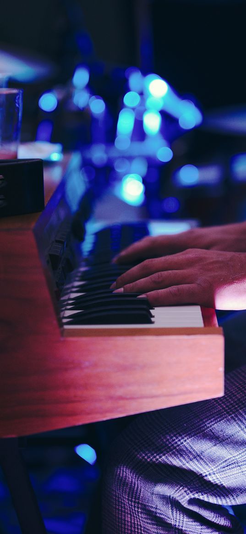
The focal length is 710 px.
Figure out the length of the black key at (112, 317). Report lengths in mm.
Approximately 88 mm.
